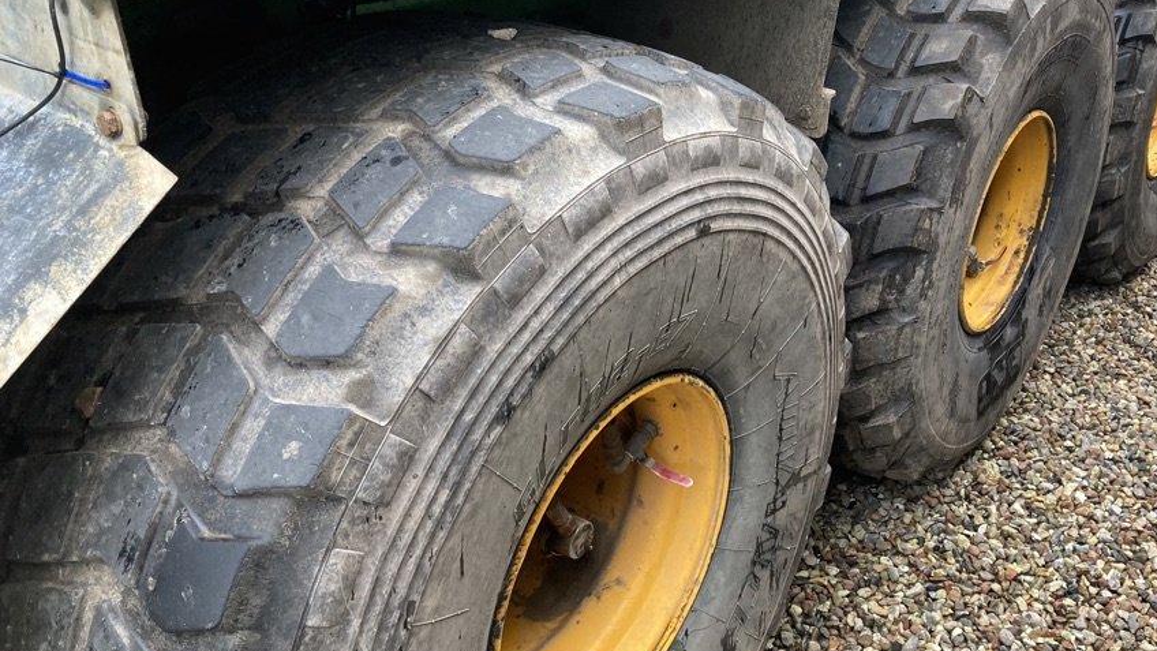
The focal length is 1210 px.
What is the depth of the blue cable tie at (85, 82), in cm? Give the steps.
Endpoints: (64, 75), (110, 88)
True span ≈ 3.9 cm
Span in pixels = √((110 - 64)² + (88 - 75)²) = 48 px
Depth = focal length · true span / span in pixels = 1210 · 3.9 / 48 = 98.3 cm
